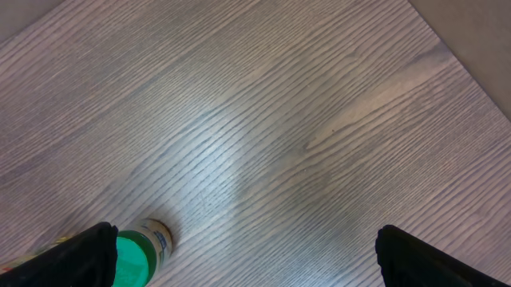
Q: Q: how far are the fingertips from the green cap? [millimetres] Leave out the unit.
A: 228
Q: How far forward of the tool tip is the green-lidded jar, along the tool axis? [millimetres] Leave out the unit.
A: 136
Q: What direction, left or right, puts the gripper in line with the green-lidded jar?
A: left
